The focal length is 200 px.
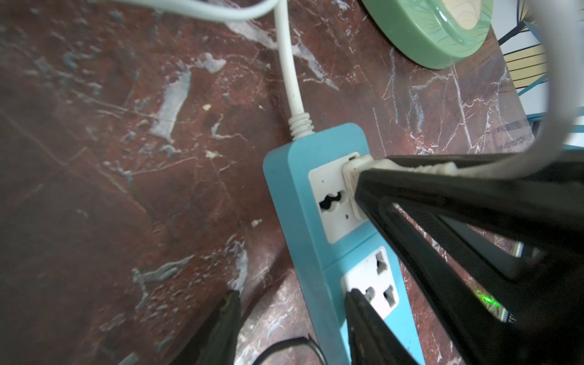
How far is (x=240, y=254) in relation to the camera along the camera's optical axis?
0.348 ft

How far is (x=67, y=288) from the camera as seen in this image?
7.7 cm

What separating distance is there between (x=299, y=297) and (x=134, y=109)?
12.2 centimetres

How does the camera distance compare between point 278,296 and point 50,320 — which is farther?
point 278,296

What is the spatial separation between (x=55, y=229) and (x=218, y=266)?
0.203 feet

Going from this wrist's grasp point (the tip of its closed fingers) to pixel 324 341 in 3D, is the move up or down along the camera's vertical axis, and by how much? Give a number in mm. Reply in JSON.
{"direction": "down", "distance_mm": 27}

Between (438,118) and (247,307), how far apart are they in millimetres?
223

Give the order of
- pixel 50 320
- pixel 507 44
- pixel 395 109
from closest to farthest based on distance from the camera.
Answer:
pixel 50 320 → pixel 395 109 → pixel 507 44

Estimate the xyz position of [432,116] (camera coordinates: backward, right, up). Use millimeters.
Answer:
(-194, 135, 58)

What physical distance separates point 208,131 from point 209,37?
4.5 centimetres

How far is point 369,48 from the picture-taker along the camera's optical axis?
15.8cm

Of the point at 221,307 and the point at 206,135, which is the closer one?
the point at 221,307

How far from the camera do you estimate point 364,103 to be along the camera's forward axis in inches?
6.01

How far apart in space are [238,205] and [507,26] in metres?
0.47

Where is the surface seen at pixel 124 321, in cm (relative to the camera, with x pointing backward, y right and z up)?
(-8.4, -6.8, -5.4)

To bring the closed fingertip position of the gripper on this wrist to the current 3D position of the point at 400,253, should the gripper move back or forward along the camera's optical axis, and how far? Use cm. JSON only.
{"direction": "back", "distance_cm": 1.7}

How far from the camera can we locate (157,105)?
0.302 ft

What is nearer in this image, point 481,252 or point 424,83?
point 481,252

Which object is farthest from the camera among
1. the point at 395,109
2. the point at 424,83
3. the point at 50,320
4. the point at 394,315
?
the point at 424,83

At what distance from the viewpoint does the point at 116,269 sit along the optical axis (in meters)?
0.08

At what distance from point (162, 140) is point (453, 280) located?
0.13 meters

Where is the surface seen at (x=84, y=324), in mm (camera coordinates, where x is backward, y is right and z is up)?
(-78, -79, -51)

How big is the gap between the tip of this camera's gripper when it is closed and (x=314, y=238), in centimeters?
2.9

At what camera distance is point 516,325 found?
0.195ft

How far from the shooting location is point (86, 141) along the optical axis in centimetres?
8.1

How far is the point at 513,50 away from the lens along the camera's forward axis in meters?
0.32

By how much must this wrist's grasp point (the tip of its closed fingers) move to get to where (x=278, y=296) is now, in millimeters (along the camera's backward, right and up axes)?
(-19, -7, -9)
